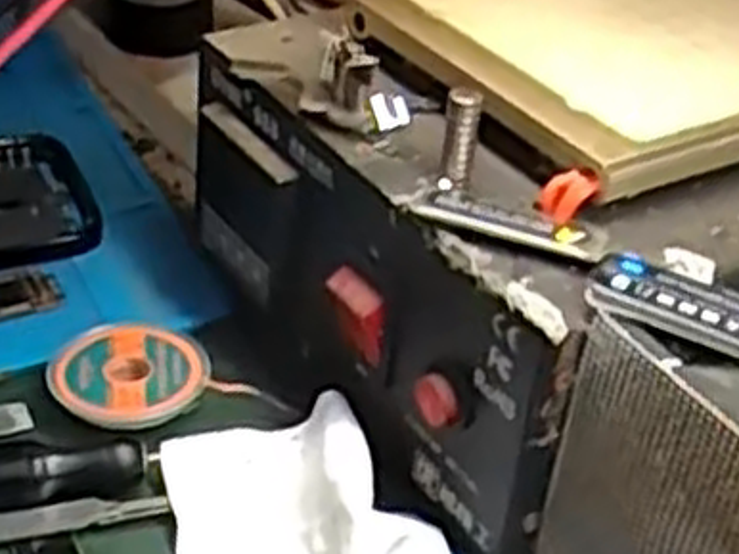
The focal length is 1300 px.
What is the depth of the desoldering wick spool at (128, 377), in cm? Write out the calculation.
Edge pixels: (45, 377), (210, 377)
Real size ≈ 4.8 cm
Size in the image = 210 - 45 = 165 px
Distance = focal length · real size / size in the image = 1300 · 4.8 / 165 = 37.8 cm
